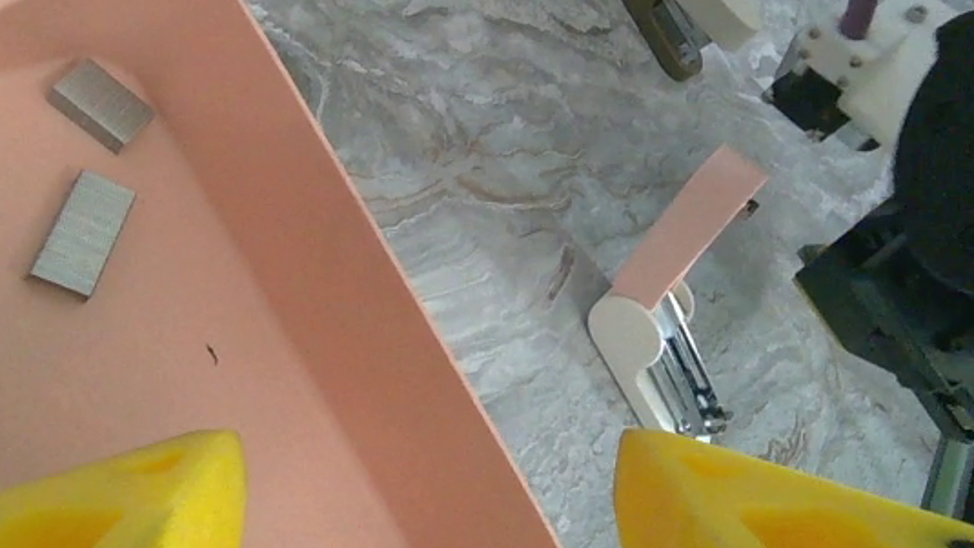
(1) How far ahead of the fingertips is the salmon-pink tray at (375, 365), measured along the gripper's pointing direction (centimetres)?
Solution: 6.0 centimetres from the fingertips.
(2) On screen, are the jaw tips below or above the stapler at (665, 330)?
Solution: In the picture, the jaw tips are below the stapler at (665, 330).
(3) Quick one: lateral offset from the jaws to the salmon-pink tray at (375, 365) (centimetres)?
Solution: For the salmon-pink tray at (375, 365): 1.2 centimetres left.
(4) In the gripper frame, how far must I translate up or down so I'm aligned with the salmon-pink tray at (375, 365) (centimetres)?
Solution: Shift 3.0 centimetres down.
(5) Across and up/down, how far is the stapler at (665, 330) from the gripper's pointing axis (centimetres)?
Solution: Go 7.6 centimetres right and 6.5 centimetres down.
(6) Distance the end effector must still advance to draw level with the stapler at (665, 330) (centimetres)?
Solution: 12.2 centimetres in the pointing direction.
